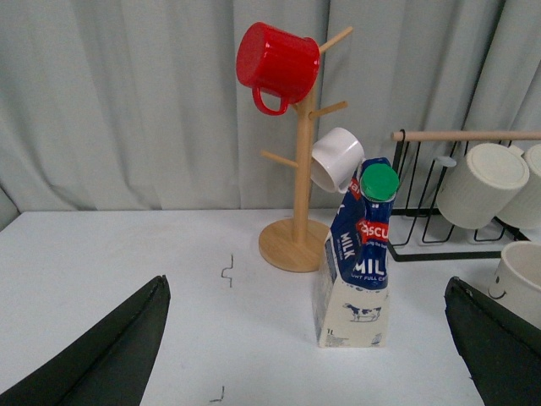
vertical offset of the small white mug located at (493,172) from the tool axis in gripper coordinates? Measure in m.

The gripper should go 0.098 m down.

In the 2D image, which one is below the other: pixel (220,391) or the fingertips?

In the 2D image, pixel (220,391) is below the fingertips.

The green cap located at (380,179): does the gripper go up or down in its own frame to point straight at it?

The gripper should go down.

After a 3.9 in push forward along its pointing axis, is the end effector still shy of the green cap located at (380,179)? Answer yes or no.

yes

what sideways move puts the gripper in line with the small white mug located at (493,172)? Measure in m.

0.264 m right, roughly.

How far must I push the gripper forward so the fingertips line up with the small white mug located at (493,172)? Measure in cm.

29.8 cm forward.

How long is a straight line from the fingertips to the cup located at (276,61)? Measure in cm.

Looks like 28.6 cm.

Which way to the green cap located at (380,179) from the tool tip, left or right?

The answer is right.

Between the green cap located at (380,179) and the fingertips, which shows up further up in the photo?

The green cap located at (380,179) is further up in the photo.

